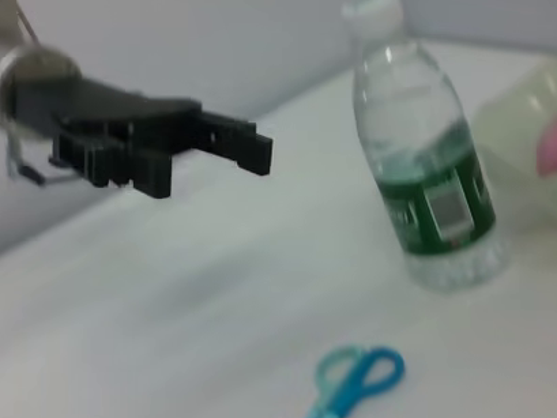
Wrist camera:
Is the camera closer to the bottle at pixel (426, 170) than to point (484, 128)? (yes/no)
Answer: yes
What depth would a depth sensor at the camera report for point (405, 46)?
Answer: approx. 439 mm
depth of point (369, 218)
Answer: approx. 609 mm
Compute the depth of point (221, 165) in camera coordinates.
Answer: approx. 838 mm
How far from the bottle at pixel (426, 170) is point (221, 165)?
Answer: approx. 416 mm
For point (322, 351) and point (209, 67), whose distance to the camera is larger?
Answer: point (209, 67)
